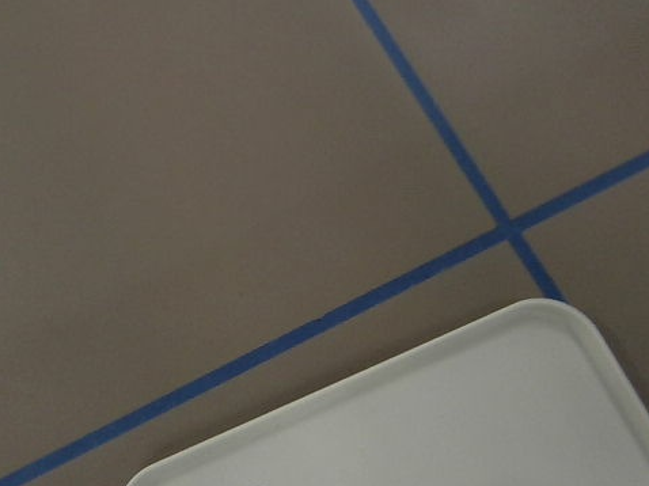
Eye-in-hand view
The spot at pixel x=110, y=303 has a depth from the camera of 41.9 cm.
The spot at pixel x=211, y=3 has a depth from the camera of 47.0 cm.
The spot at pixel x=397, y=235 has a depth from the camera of 41.3 cm.
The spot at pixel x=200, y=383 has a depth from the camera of 40.1 cm.
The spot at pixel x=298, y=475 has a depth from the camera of 38.0 cm.
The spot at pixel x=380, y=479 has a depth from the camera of 37.6 cm.
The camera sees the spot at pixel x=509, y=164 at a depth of 41.7 cm.
